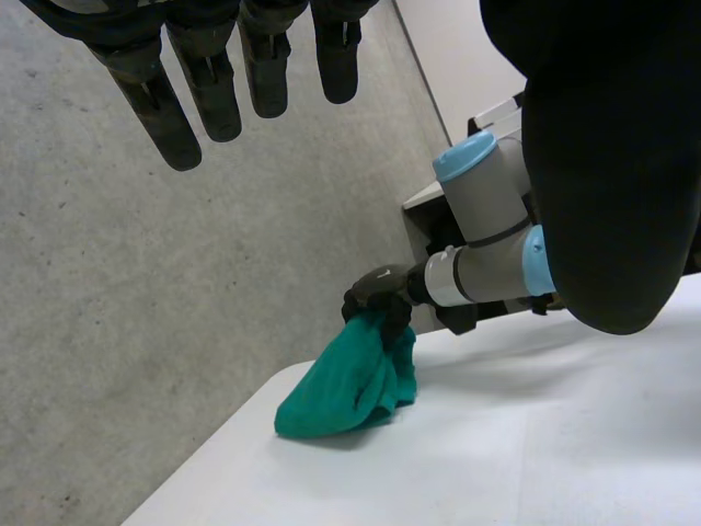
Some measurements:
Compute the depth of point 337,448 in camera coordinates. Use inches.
The camera is 20.7 in from point 337,448.
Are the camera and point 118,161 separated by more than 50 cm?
Yes
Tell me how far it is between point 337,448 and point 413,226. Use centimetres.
Approximately 135.1 cm.
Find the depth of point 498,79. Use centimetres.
I'd say 241.9 cm.
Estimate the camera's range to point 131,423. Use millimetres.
Roughly 644 mm from the viewpoint.
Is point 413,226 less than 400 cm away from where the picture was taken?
Yes
